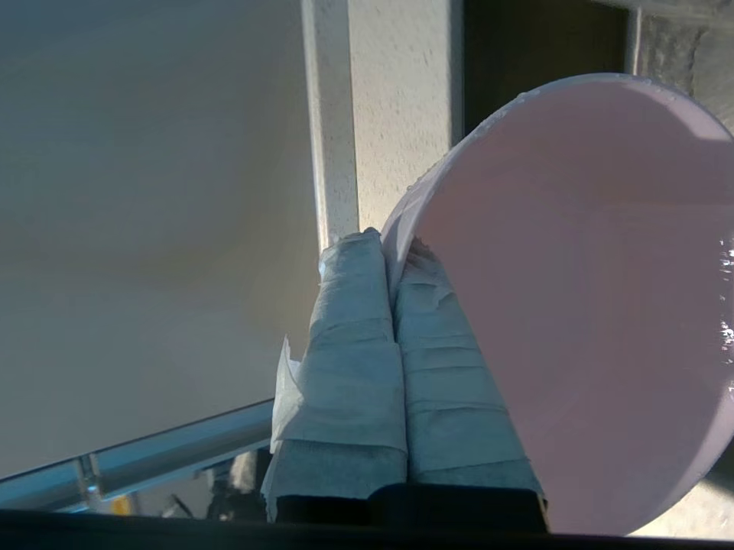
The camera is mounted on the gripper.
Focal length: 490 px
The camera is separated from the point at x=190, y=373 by 533 millimeters.
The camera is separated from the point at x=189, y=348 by 525 millimeters.
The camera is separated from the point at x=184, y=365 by 527 millimeters.
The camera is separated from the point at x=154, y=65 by 459 millimeters.
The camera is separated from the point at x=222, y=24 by 488 millimeters.
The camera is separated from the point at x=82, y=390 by 476 millimeters.
